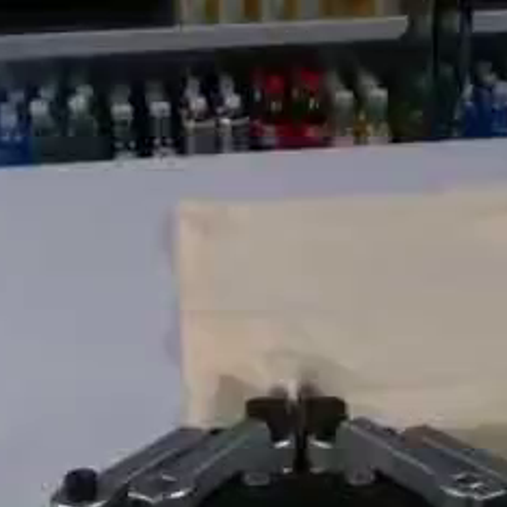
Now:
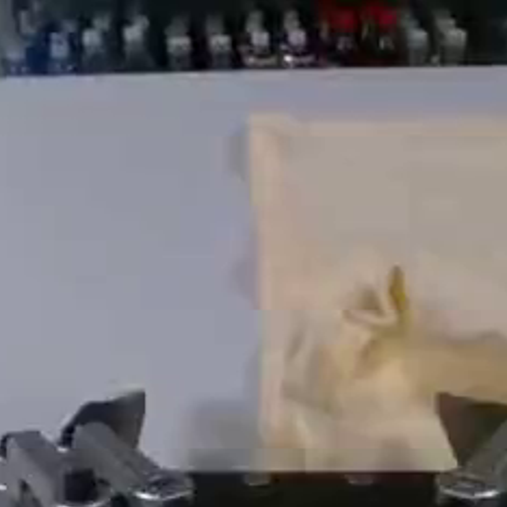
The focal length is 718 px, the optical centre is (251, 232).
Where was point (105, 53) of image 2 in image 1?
[51, 122]
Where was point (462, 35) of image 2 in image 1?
[383, 94]
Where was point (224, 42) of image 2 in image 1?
[164, 107]
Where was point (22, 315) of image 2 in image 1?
out of view
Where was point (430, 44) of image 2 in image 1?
[355, 102]
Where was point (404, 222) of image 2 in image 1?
[300, 291]
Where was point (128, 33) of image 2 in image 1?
[73, 102]
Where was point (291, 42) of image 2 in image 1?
[227, 105]
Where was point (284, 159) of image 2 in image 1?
[206, 239]
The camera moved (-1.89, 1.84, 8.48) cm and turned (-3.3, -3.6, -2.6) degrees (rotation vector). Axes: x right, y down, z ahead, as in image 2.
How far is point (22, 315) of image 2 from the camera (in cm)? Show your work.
In image 1: out of view, so can't triangulate
Depth by eye ≈ 30.3 cm
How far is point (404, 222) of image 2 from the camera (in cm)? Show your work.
In image 1: (300, 291)
Lens distortion: small
Corrected for the turn = (300, 291) rotated by (3.3, 3.6, 2.6) degrees = (344, 253)
Shift in x = 344 − 404 = -60 px
Pixels from centre = 344 − 251 = 93 px
Depth = (focal length × move right − pixels from centre × move ahead) / shift = (718 × (-1.89) − 93 × 8.48) / (-60) = (-1357.02 − 788.64) / (-60) = -2145.66 / (-60) = 35.8 cm
